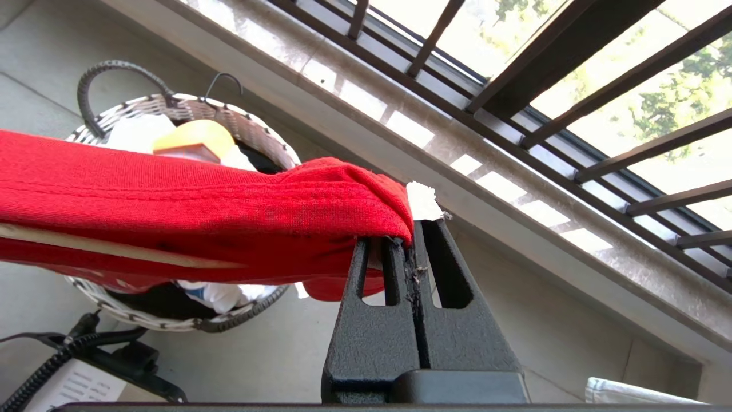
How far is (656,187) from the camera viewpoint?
0.722m

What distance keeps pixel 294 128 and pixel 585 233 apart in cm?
71.9

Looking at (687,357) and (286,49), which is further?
(687,357)

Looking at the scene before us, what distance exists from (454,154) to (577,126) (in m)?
0.235

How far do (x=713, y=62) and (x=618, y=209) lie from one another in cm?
33.3

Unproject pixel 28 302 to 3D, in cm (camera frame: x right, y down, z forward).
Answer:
(-70.3, 20.2, 76.1)

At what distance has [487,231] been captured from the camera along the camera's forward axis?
3.086ft

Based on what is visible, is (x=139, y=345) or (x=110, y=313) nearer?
(x=110, y=313)

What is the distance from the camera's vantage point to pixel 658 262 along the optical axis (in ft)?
2.615

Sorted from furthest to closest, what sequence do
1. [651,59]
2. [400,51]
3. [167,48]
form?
[167,48] → [400,51] → [651,59]

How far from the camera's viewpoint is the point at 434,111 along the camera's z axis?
0.759 meters

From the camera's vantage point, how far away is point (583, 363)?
100.3 cm

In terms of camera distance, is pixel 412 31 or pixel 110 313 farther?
pixel 412 31

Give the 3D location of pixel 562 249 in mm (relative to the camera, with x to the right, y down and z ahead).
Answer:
(420, 94, 796)

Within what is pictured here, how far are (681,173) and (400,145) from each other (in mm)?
501

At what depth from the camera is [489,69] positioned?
71.2cm

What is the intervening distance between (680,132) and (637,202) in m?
0.223

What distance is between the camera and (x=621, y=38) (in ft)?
1.670

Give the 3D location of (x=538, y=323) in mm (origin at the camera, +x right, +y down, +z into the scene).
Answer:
(464, 320, 1003)

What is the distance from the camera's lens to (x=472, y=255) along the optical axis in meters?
1.009

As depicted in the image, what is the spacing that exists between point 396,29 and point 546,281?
77.4 cm

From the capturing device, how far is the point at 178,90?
0.934 meters

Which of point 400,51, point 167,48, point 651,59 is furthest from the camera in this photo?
point 167,48
